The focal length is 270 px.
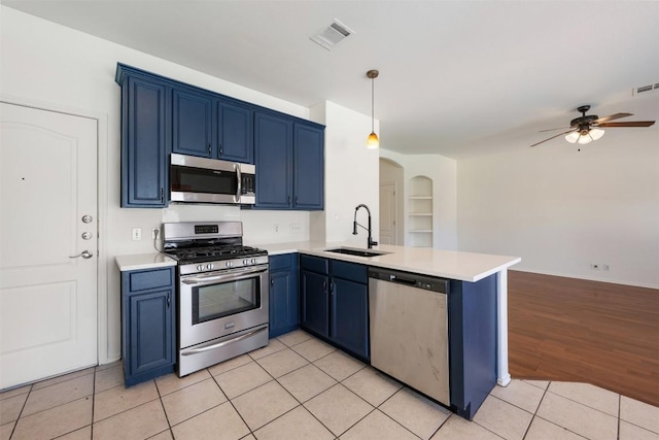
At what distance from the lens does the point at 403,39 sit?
2.26 m

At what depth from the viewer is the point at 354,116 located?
3.85 m

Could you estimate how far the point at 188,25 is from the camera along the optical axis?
2.11 metres

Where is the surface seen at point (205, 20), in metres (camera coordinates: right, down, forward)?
(-0.94, -1.51, 2.06)

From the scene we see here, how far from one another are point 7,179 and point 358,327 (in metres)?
2.86

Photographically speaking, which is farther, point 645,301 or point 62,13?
point 645,301

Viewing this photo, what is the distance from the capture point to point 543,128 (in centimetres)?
453

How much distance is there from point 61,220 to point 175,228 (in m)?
0.79

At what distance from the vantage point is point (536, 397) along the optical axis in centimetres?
192

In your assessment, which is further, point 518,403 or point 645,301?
point 645,301

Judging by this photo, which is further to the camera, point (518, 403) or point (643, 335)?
point (643, 335)

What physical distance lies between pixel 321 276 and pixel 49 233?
2215mm

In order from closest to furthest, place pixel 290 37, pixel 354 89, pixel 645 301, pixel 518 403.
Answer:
pixel 518 403
pixel 290 37
pixel 354 89
pixel 645 301

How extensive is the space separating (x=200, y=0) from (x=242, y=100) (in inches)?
42.3

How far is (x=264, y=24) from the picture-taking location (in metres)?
2.10

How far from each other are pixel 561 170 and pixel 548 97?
3058mm

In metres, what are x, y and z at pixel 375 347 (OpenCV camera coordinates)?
(0.36, 1.01, 2.15)

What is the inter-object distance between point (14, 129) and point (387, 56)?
3006mm

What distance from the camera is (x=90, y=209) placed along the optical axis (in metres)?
2.26

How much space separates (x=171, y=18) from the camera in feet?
6.70

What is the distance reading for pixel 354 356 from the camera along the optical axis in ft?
7.87

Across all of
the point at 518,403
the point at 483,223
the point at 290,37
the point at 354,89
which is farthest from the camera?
the point at 483,223

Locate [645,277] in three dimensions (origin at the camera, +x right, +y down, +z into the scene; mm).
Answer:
(5553, 1015, 4781)
